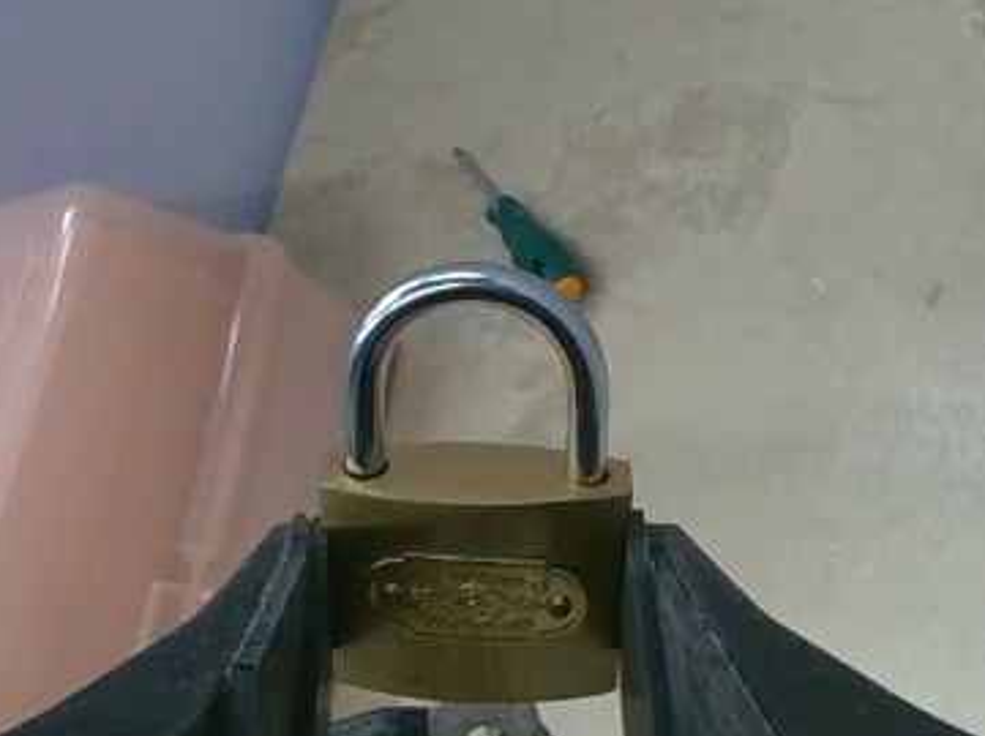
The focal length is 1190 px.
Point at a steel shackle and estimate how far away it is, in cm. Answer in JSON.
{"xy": [459, 284], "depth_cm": 13.0}
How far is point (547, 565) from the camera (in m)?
0.136
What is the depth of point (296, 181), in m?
0.817
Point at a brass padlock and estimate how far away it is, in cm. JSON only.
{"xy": [476, 530], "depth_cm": 13.4}
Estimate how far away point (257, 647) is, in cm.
9.6
